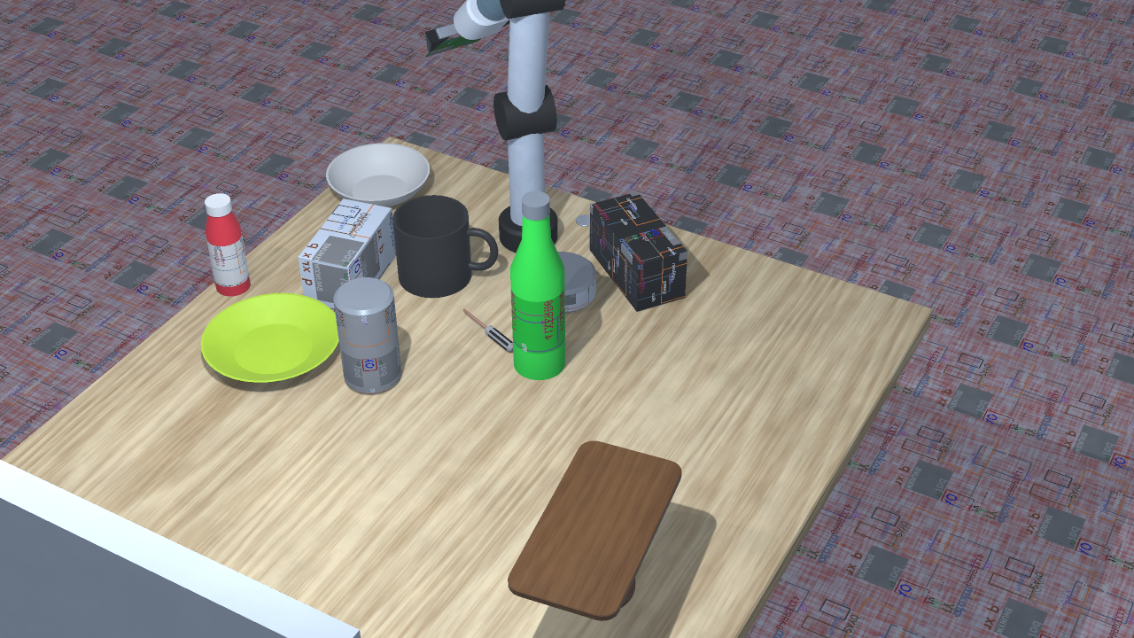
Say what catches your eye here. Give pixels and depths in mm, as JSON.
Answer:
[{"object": "screwdriver", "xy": [494, 334], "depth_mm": 1770}, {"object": "bottle", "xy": [226, 246], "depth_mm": 1801}]

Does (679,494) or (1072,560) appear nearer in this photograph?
(679,494)

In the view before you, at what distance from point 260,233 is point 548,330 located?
1512 millimetres

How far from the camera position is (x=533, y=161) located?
1838 mm

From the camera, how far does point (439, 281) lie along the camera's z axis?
182.8cm

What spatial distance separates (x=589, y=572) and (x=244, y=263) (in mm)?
682

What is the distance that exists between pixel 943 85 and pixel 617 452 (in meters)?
2.248

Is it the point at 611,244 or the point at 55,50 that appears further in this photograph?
the point at 55,50

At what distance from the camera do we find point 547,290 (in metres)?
1.645

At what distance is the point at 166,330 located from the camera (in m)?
1.799

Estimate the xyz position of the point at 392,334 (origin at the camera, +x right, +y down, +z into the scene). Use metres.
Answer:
(-0.194, 0.017, 1.672)

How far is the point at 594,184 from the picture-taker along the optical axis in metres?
3.184

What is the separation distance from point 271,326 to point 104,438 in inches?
9.54

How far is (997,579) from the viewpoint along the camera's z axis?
7.688 feet

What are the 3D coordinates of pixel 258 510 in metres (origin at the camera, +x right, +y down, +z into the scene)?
(-0.322, 0.200, 1.571)

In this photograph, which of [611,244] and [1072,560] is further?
[1072,560]

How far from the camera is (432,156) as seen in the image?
2085 mm

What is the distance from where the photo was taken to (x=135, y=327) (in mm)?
2829
